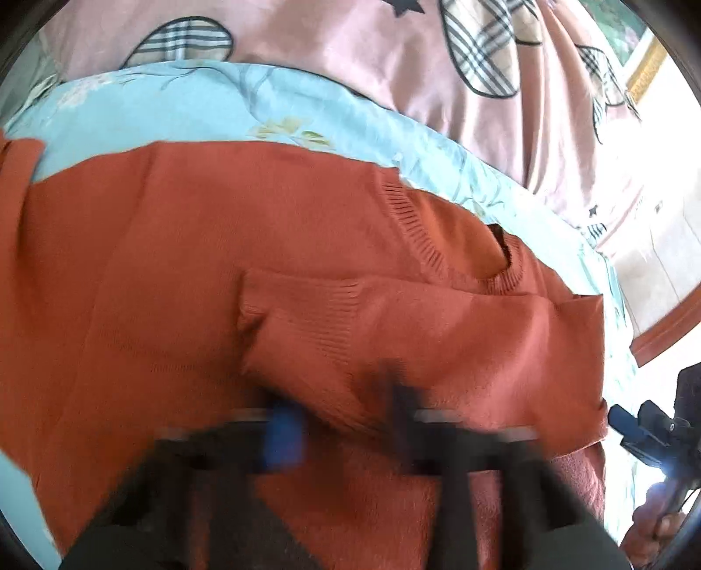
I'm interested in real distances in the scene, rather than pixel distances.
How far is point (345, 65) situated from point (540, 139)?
305 mm

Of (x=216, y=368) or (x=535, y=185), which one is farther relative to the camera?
(x=535, y=185)

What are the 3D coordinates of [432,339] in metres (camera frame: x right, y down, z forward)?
(0.048, 0.024, 0.143)

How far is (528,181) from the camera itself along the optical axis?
1.147ft

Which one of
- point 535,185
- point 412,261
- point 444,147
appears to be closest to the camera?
point 412,261

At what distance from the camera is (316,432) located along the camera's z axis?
0.108 m

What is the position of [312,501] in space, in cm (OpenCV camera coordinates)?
(-1.5, 9.1, 9.2)

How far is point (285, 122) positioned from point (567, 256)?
49.5 cm

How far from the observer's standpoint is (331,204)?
0.553ft

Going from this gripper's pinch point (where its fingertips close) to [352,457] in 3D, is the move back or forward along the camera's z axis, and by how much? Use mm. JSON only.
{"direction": "back", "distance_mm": 26}

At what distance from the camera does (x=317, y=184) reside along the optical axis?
16.9 centimetres

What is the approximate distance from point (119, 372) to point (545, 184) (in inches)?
22.75

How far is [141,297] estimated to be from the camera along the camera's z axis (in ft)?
0.326

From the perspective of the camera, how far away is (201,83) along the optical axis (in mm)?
172

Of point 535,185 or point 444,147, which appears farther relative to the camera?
point 535,185

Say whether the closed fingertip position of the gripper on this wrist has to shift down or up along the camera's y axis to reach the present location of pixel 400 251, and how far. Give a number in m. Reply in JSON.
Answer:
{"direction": "up", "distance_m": 0.064}

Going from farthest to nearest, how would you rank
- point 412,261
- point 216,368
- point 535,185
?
point 535,185 > point 412,261 > point 216,368

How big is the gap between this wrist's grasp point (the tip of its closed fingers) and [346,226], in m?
0.086

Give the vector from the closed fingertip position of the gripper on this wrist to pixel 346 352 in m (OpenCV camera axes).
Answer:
(0.000, -0.009, -0.009)

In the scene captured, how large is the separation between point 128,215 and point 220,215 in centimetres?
5.4

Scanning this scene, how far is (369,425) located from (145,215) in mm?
150

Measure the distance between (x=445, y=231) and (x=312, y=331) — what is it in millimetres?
151

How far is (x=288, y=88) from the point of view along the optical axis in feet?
0.677

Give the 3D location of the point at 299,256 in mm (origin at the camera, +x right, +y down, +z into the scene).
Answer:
(-26, -21, 146)

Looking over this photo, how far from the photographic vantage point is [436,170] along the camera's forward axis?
266 mm

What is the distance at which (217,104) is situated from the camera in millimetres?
174
